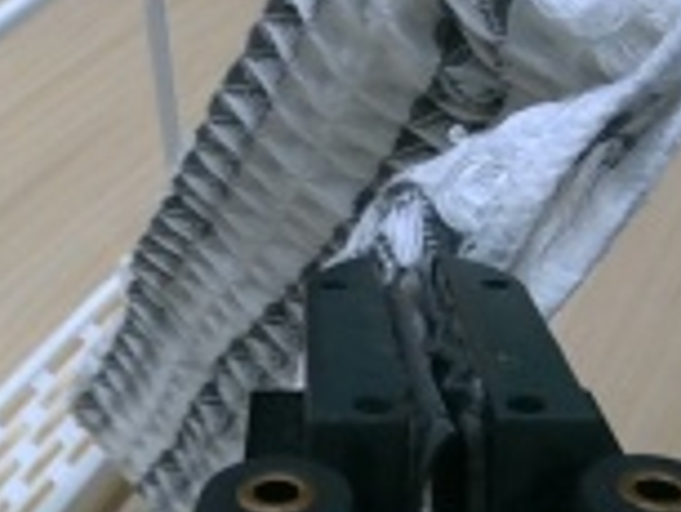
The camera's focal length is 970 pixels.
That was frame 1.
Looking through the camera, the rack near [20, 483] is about 370 mm away.
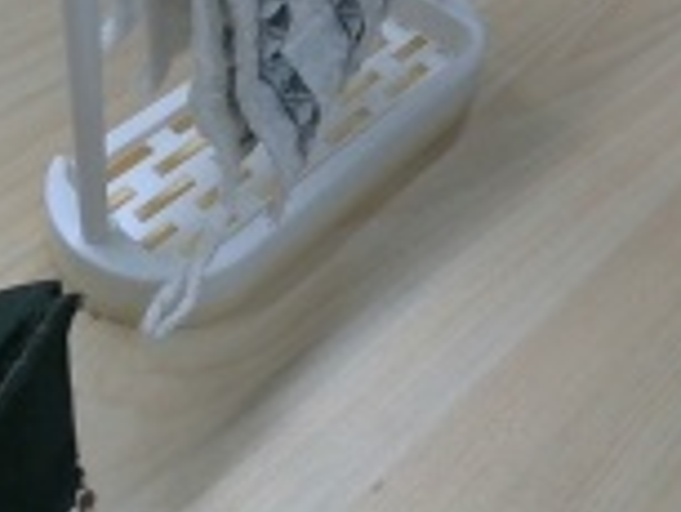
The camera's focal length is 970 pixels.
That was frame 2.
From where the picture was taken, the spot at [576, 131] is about 343 mm away.
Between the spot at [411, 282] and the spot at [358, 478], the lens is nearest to the spot at [358, 478].
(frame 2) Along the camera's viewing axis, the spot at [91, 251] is 254 mm out.
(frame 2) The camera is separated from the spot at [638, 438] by 272 mm.
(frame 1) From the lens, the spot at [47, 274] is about 468 mm away.
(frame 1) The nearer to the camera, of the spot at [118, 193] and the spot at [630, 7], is the spot at [630, 7].
